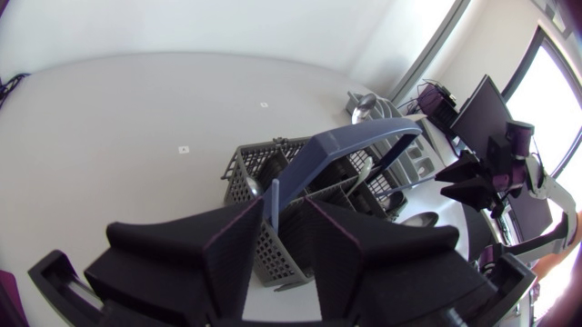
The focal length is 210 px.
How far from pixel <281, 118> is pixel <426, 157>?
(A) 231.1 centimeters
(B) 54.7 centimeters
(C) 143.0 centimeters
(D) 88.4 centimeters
B

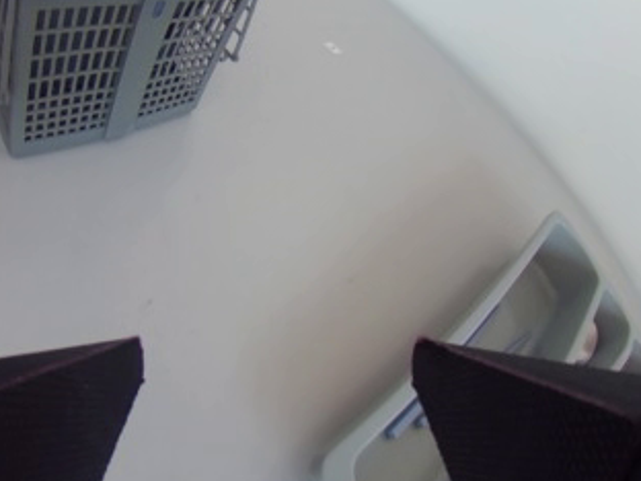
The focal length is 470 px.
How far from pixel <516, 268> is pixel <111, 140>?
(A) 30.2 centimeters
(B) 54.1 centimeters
A

